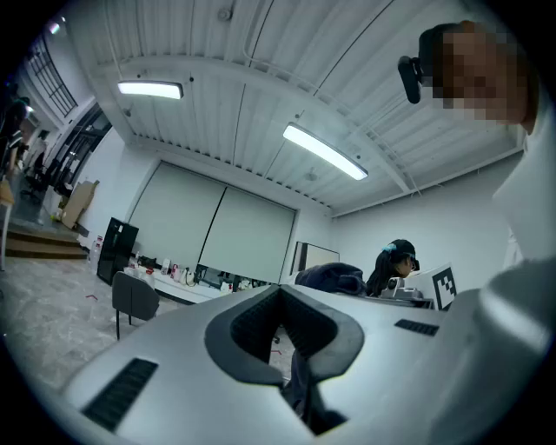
Input: Measure the straight-line distance from the point at (366, 178) to the point at (241, 205). [m] Answer in a sentence.
Output: From the point at (366, 178) to the point at (241, 205) it is 2.6 m.
Input: what depth is the point at (366, 178) at
[m] Answer in a sentence.
Output: Along the camera's viewing axis, the point at (366, 178) is 2.0 m out.
Input: If I'm looking through this camera, how far away is the point at (337, 216) in m? Answer in a sentence.
Output: Looking through the camera, the point at (337, 216) is about 3.4 m away.
Input: Estimate the camera's range to the point at (345, 106). [m] Answer in a sentence.
Output: Relative to the camera, the point at (345, 106) sits at a depth of 1.1 m.
Input: whats closer to the camera the point at (354, 154) or the point at (241, 205)
Answer in a sentence.
Output: Measured from the camera, the closer of the point at (354, 154) and the point at (241, 205) is the point at (354, 154).
